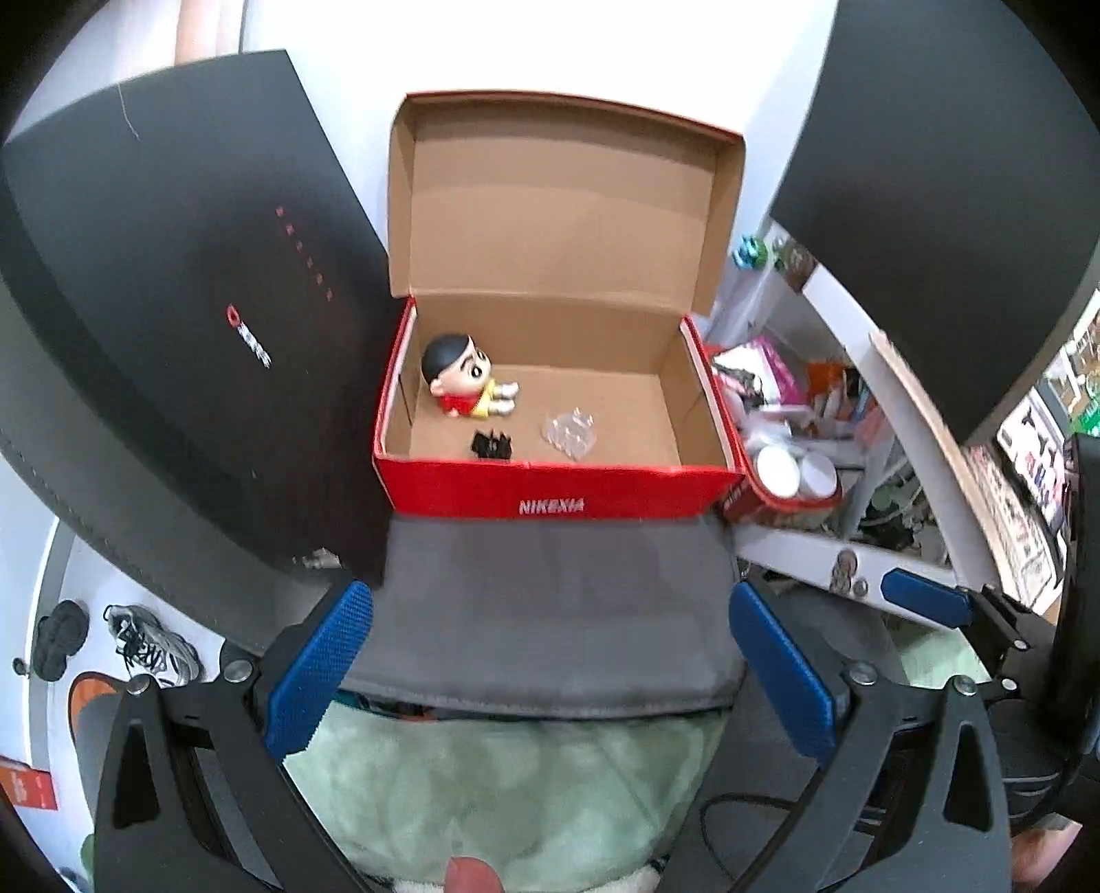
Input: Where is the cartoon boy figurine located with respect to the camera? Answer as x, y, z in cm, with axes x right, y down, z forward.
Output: (-9.5, -9.0, 40.2)
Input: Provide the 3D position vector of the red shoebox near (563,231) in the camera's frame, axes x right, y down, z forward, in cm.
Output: (1.1, -23.5, 38.3)
